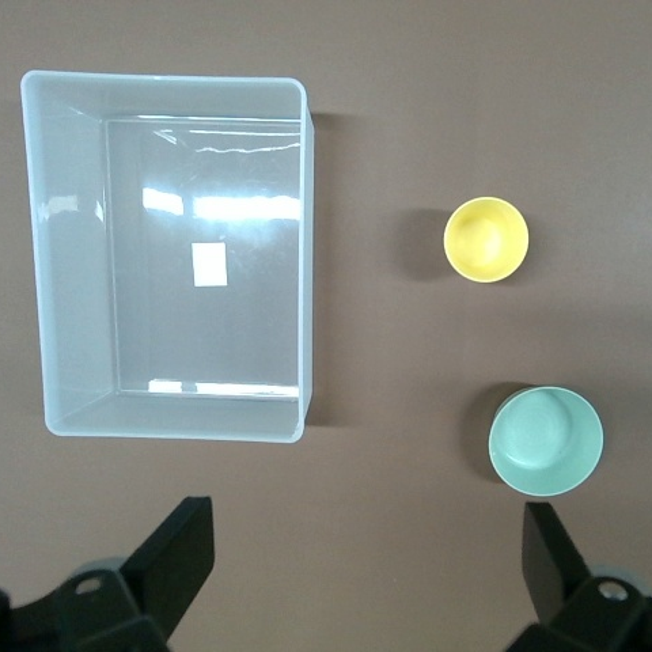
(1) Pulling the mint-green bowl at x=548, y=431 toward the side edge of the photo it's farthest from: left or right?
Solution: left
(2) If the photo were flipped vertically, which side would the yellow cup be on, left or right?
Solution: right
